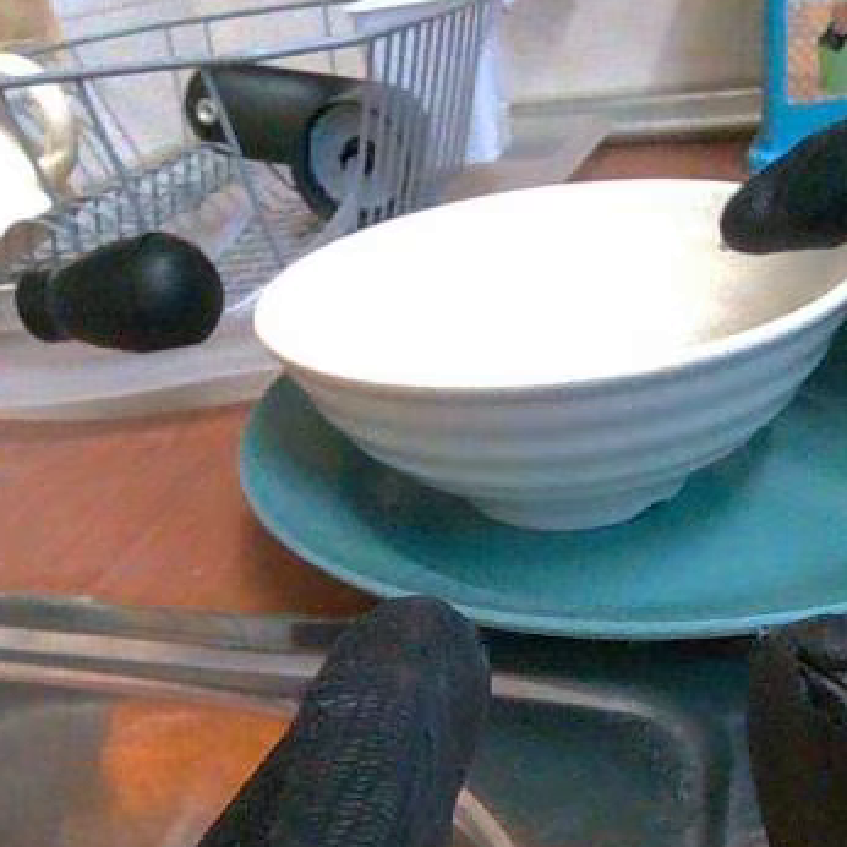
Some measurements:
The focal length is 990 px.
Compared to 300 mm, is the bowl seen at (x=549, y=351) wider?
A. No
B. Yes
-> A. No
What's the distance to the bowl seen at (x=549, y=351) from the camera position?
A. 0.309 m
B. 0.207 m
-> A. 0.309 m
